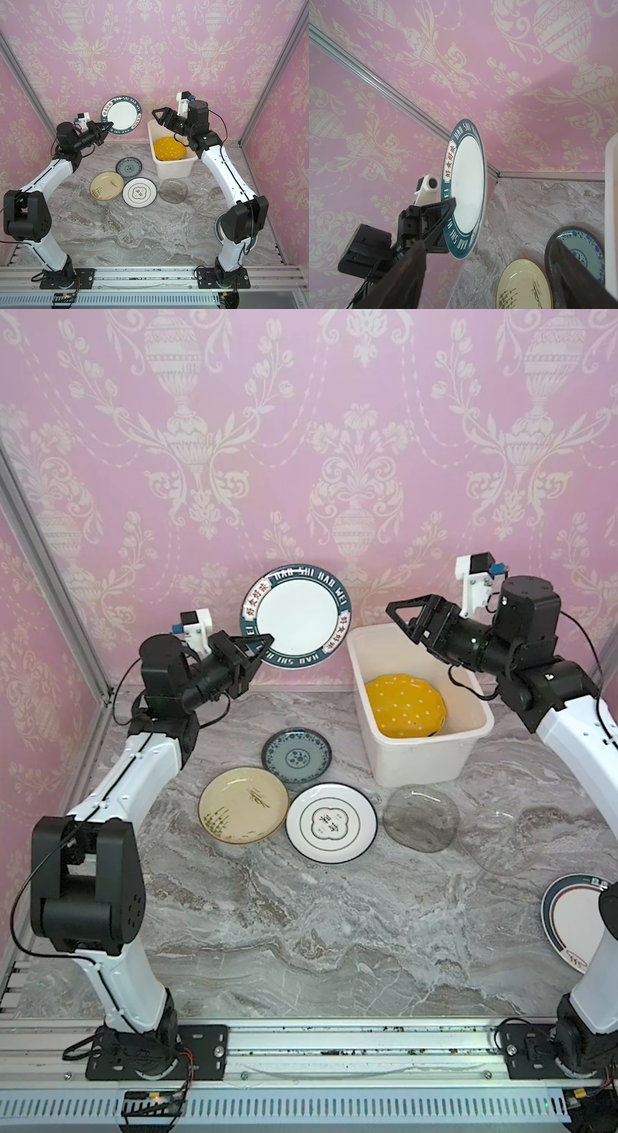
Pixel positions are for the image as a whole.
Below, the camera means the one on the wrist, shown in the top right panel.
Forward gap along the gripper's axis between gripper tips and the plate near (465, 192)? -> ~16.3 centimeters
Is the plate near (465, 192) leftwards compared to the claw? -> yes
